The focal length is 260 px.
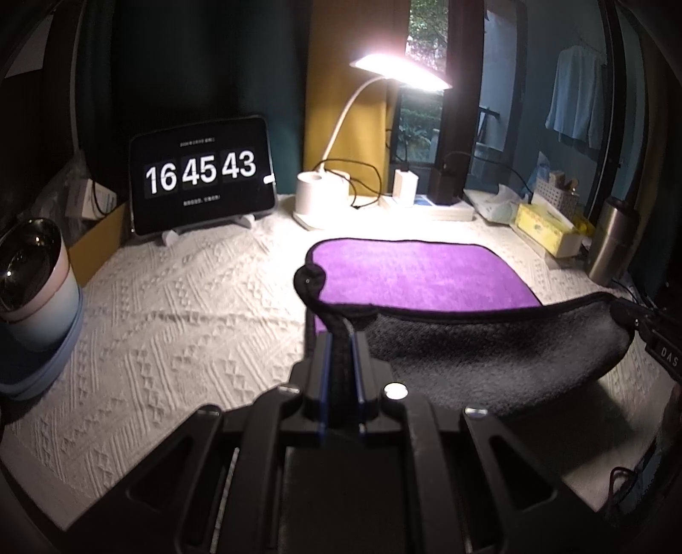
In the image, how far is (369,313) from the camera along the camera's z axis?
0.147 metres

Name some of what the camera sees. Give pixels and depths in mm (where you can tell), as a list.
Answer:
- towel [409,277]: 311 mm
- grey underside [490,354]: 143 mm
- lit desk lamp [401,73]: 229 mm
- cup [30,281]
- white textured cloth [179,298]: 254 mm
- tablet clock [203,175]: 364 mm

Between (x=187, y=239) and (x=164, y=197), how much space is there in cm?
8.4

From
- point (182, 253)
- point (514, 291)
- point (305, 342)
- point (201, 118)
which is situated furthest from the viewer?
point (201, 118)

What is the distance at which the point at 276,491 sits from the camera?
4.4 centimetres

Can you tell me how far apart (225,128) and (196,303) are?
309 millimetres

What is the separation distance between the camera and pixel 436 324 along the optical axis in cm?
15.0

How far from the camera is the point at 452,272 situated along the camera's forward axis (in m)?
0.325

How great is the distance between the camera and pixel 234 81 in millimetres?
336

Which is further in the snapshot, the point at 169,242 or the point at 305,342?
the point at 169,242

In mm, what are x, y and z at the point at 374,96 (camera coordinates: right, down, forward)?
(58, -295, 357)

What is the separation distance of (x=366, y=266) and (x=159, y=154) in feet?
1.256

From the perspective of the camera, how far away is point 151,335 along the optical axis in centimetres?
20.8

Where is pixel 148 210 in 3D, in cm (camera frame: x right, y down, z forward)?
(-30.7, -10.4, 32.8)

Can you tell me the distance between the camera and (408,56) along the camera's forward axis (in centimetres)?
19.2

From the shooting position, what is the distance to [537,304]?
0.895 ft

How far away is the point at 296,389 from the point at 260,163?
414 mm

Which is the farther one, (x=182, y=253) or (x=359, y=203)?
(x=359, y=203)
